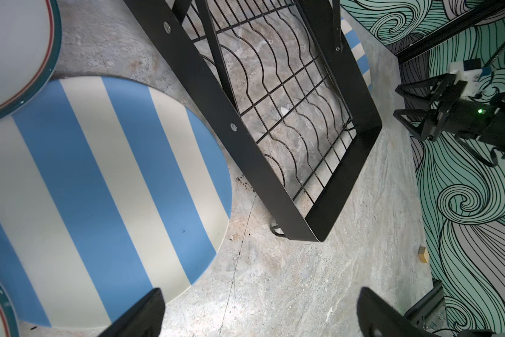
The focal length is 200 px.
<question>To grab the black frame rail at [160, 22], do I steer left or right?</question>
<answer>left</answer>
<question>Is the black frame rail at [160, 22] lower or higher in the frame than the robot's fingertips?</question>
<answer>The black frame rail at [160, 22] is higher in the frame.</answer>
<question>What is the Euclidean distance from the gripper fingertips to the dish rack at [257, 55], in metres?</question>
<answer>About 0.282 metres from the dish rack at [257, 55].</answer>
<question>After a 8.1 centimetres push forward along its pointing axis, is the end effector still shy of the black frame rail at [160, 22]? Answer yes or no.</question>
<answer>yes</answer>
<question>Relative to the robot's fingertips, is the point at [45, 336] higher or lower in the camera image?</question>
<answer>The point at [45, 336] is lower in the camera image.</answer>
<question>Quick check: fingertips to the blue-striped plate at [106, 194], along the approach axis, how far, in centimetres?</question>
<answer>About 9.3 centimetres, forward only.</answer>
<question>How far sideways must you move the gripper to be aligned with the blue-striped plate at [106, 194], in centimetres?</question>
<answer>13.4 centimetres to the left, more or less.</answer>
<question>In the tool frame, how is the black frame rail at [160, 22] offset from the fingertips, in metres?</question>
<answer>Go 0.085 metres to the left, 0.125 metres up and 0.153 metres forward.</answer>
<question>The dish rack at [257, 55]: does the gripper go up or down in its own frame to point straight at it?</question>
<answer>In the tool frame, pointing straight at the dish rack at [257, 55] requires the gripper to move up.</answer>
